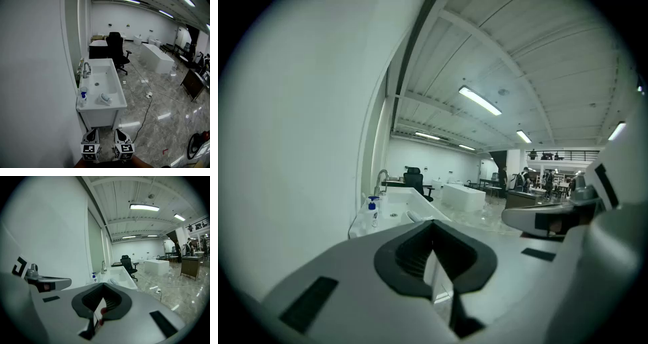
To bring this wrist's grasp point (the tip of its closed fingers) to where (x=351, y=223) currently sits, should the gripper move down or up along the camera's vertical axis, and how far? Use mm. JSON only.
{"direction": "down", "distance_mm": 159}

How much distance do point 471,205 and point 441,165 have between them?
2.389m

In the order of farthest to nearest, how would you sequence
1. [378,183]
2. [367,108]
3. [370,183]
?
[370,183]
[378,183]
[367,108]

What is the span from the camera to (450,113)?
8.199ft

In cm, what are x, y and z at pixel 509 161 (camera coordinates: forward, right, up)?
(416.8, 362.1, 47.5)

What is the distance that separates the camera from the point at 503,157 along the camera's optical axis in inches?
172.38

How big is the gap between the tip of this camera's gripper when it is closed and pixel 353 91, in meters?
0.401

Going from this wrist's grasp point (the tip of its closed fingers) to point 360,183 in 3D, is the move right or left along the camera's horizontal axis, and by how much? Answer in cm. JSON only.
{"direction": "left", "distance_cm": 38.3}

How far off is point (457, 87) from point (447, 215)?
114.58 inches

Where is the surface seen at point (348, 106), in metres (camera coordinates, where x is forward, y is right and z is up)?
(0.213, -0.246, 0.192)

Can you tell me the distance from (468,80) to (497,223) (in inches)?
124.76

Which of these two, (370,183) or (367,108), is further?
(370,183)

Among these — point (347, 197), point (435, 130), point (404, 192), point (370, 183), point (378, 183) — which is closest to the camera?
point (347, 197)

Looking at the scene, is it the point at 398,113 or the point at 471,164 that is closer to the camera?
the point at 398,113

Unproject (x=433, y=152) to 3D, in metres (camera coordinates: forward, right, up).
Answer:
(4.505, 0.036, 0.872)

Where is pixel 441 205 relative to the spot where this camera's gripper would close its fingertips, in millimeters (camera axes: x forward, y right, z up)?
(2934, 245, -994)

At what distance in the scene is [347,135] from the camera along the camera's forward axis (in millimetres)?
263

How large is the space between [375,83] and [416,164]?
4010 mm

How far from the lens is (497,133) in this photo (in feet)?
11.056

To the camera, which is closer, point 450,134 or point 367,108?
point 367,108

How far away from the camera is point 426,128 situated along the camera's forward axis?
12.688 ft

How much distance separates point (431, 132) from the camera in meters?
3.969

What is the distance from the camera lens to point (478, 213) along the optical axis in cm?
261.5

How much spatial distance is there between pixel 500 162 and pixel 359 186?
17.854 feet

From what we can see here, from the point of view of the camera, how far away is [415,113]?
9.994ft

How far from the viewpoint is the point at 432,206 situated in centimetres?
77.4

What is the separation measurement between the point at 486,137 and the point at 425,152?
2810 mm
